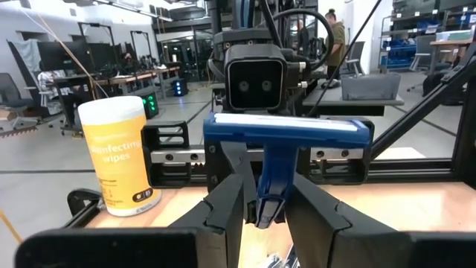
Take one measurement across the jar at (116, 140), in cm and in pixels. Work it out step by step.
True size ≈ 22.4 cm
Opposite edges: (108, 97), (132, 215)
Apparent size = √((132 - 108)² + (215 - 97)²) = 120 px
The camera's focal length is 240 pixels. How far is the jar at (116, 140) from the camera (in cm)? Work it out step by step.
Distance = focal length × true size / apparent size = 240 × 22.4 / 120 = 44.8 cm
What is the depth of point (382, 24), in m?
5.099
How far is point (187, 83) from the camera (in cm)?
560.8
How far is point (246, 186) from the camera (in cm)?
13.4
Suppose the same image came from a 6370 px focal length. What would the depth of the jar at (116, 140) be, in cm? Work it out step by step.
Distance = focal length × true size / apparent size = 6370 × 22.4 / 120 = 1189.1 cm
